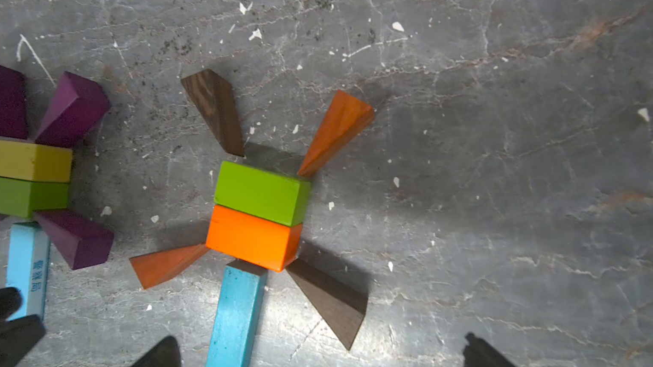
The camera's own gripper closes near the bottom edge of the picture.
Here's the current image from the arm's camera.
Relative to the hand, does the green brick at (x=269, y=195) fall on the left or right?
Left

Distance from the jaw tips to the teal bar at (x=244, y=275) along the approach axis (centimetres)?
Around 10.0 cm

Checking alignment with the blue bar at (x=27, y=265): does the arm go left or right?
Left

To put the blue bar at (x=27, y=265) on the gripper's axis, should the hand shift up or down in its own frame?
Down

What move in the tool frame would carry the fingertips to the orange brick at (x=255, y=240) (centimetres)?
5.1 cm to the left, 3.1 cm down, 9.7 cm forward

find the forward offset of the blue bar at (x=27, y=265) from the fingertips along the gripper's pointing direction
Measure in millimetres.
Around 137 mm

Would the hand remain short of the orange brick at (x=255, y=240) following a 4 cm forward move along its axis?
Yes

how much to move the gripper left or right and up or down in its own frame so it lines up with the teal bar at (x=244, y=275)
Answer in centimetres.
6.3 cm to the left, 6.3 cm down

